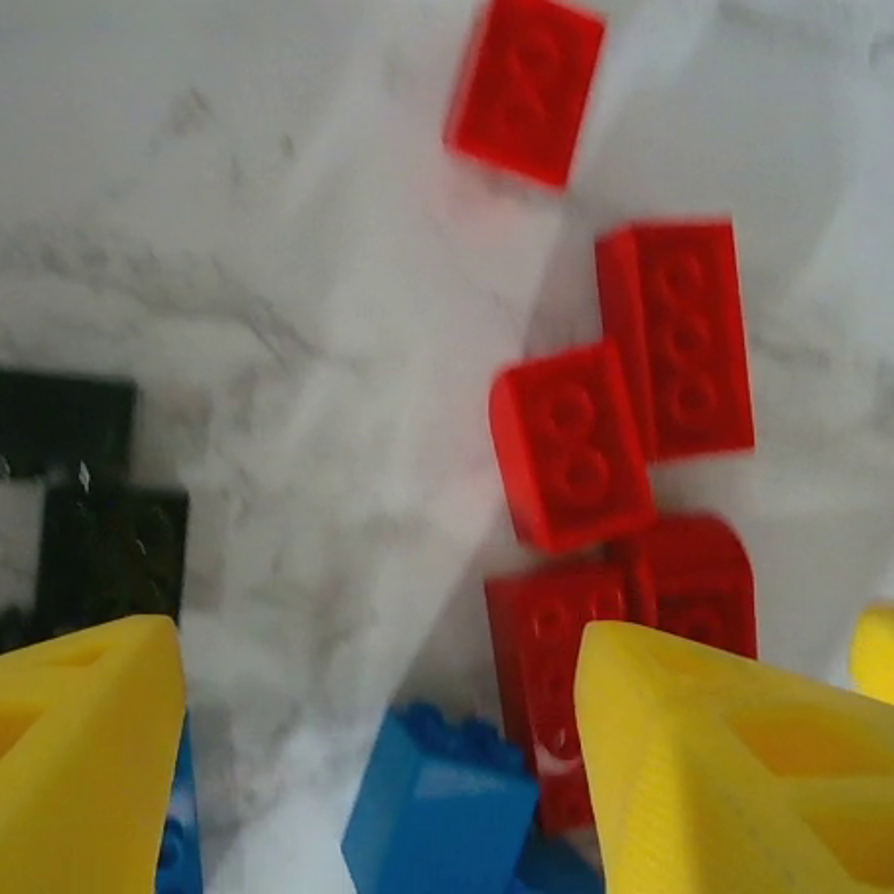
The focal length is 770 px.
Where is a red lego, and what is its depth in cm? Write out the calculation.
Position in the image: (522, 91)
Opposite edges: (466, 63), (584, 98)
Apparent size = sqrt((584 - 466)**2 + (98 - 63)**2) = 123 px
Actual size ~ 3.3 cm
Depth = focal length * actual size / apparent size = 770 * 3.3 / 123 = 20.7 cm
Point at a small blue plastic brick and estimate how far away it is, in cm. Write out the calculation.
Position in the image: (447, 794)
Opposite edges: (361, 788), (524, 840)
Apparent size = sqrt((524 - 361)**2 + (840 - 788)**2) = 171 px
Actual size ~ 4.1 cm
Depth = focal length * actual size / apparent size = 770 * 4.1 / 171 = 18.5 cm
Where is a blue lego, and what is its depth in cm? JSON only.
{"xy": [554, 865], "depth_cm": 18.9}
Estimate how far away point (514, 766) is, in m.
0.182
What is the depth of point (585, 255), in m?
0.222
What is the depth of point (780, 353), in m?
0.236
